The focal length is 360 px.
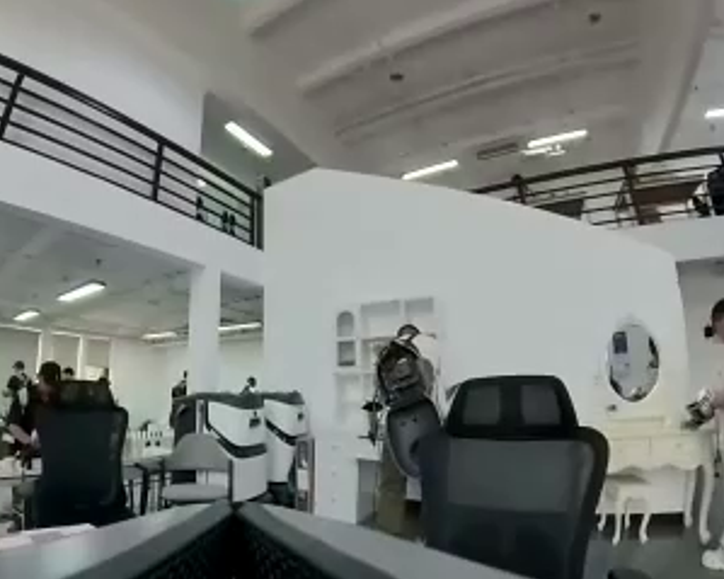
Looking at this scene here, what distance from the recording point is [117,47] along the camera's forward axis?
3.133 m

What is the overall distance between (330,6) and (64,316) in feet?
21.841

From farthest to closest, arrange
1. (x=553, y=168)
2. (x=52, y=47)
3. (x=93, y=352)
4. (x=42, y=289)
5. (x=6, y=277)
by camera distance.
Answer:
(x=553, y=168), (x=93, y=352), (x=42, y=289), (x=6, y=277), (x=52, y=47)

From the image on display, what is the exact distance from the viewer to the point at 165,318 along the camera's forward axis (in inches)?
220.97

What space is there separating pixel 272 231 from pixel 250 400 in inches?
92.94

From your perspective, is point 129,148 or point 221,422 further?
point 129,148

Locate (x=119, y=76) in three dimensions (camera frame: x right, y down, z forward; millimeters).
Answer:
(-2416, -2442, 3148)

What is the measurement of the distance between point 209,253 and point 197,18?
11.427 ft

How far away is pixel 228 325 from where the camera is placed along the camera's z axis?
254.25 inches

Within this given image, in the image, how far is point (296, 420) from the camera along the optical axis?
10.899 ft

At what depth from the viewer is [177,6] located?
3.871 metres

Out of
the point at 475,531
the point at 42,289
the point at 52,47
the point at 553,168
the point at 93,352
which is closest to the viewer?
the point at 475,531

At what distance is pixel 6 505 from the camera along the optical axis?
62.22 inches

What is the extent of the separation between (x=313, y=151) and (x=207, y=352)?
176.22 inches

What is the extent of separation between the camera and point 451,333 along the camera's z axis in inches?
133.05

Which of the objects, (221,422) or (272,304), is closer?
(221,422)

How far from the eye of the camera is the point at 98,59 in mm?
2900

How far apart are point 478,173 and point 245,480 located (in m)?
8.006

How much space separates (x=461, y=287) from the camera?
3.452 meters

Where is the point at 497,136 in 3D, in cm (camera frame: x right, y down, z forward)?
(289.4, -312.4, 769.9)

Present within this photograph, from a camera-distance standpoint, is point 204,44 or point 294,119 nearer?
point 204,44

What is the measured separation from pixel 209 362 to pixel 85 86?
123.40 inches

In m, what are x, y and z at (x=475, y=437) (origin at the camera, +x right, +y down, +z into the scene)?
(0.351, 0.420, 1.061)
